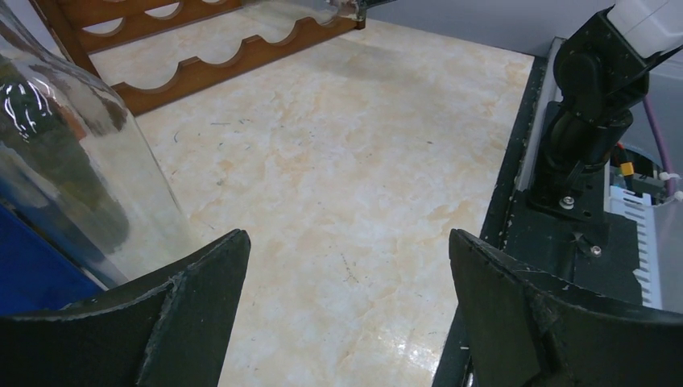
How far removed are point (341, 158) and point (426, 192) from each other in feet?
0.337

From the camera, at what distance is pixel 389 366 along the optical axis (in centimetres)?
25.7

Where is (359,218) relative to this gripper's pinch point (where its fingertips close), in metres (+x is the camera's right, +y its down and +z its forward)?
(0.012, 0.005, 0.196)

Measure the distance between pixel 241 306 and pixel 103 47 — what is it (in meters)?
0.519

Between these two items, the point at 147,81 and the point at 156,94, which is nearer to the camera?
the point at 156,94

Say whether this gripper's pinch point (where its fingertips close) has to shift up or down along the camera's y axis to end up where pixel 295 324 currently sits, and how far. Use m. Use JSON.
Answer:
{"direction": "down", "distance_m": 0.085}

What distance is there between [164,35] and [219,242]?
0.608 metres

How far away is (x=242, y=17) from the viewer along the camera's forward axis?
64.3 centimetres

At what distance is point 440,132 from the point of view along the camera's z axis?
432mm

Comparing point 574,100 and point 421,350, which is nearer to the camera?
point 421,350

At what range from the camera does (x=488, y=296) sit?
0.106 m

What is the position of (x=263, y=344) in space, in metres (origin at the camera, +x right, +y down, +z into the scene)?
(-0.064, 0.116, 0.266)

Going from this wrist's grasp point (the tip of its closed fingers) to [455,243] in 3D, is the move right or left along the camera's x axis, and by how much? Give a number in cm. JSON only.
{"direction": "right", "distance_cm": 4.4}

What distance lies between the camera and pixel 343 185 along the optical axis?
37.3cm

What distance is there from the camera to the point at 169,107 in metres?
0.459

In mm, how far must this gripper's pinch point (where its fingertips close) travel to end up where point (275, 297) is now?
168

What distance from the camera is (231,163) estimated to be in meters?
0.393

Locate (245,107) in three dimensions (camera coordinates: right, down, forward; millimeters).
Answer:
(-135, -114, 460)

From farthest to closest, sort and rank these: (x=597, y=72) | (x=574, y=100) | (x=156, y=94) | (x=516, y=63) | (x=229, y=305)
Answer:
1. (x=516, y=63)
2. (x=156, y=94)
3. (x=574, y=100)
4. (x=597, y=72)
5. (x=229, y=305)

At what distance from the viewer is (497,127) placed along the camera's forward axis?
44.0 cm

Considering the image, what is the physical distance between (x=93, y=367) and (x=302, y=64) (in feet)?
1.729

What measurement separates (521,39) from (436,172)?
41.6 centimetres

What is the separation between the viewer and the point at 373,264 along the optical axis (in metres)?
0.312

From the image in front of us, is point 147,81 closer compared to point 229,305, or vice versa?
point 229,305

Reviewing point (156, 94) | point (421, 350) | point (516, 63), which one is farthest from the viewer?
point (516, 63)

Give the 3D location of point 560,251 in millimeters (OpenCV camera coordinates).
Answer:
(198, 53, 319)

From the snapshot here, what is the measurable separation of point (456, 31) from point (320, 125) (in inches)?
16.17
